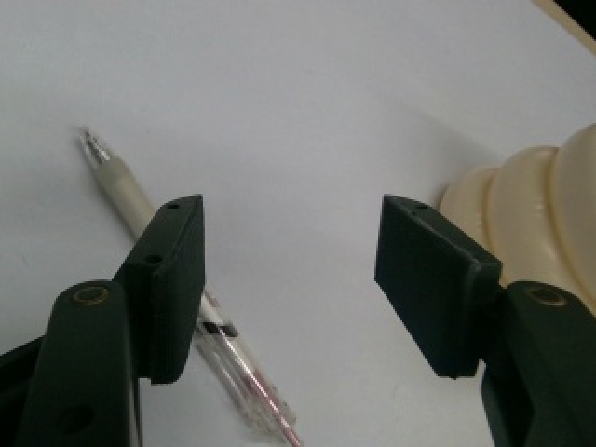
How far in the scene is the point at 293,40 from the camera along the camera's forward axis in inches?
8.89

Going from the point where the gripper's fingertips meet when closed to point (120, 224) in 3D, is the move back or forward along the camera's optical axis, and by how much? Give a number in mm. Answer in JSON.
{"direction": "forward", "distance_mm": 33}

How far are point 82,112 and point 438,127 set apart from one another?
0.232m

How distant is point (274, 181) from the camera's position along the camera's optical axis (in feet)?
0.639

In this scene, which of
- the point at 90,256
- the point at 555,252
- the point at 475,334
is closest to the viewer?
the point at 475,334

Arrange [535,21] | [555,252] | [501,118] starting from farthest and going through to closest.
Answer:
[535,21], [501,118], [555,252]

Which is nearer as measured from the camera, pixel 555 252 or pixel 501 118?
pixel 555 252

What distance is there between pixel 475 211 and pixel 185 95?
16.8cm

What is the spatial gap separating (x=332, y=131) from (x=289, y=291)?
0.096 m

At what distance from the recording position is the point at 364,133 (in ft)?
0.797

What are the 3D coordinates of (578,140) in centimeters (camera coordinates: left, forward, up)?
(-13.3, 20.4, 4.0)

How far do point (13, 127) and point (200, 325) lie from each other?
0.317 feet

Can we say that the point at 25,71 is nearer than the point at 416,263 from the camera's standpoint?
No

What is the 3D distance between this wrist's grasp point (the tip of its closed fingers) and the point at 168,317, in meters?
0.048

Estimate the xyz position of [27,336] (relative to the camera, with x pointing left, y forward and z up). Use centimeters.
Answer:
(8.6, 12.0, -3.6)

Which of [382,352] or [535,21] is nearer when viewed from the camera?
[382,352]

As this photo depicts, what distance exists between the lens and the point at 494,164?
0.325 m

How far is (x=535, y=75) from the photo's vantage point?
412 millimetres

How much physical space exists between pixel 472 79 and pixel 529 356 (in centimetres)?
32.3

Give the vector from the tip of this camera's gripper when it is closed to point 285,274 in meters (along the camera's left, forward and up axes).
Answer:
(0.007, 0.073, -0.017)

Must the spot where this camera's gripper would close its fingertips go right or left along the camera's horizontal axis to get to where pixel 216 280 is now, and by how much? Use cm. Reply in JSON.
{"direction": "left", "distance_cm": 3.4}

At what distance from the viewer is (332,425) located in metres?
0.182

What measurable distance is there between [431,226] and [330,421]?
12.8 centimetres

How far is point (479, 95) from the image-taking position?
0.337m

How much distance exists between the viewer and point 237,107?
0.192 m

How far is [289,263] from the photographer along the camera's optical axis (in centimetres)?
18.9

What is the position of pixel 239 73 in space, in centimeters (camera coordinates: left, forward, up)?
(2.9, 19.8, 7.4)
